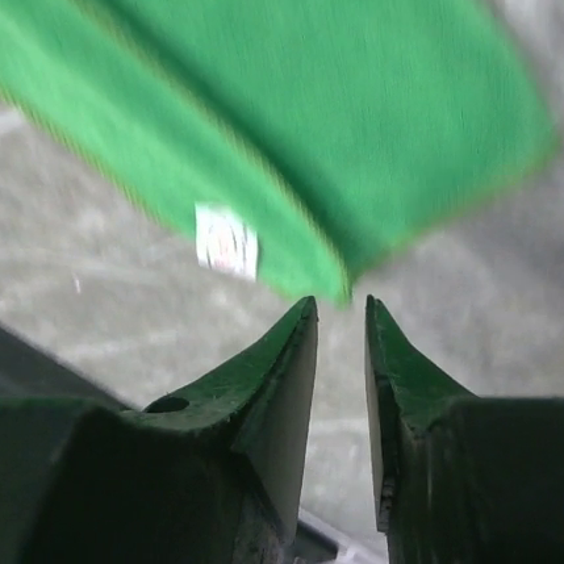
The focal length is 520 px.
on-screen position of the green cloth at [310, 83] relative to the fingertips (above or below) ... Above.
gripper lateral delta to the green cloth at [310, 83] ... Left: 1 centimetre.
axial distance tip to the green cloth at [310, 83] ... 7 centimetres.
